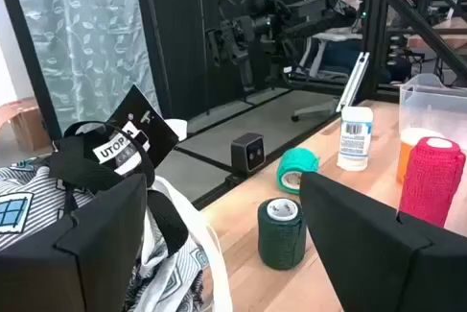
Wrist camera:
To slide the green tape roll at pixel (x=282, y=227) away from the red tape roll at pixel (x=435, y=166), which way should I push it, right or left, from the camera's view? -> left
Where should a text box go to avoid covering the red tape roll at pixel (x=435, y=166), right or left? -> left
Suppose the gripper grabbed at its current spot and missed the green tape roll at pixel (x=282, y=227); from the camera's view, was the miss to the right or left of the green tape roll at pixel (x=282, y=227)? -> left
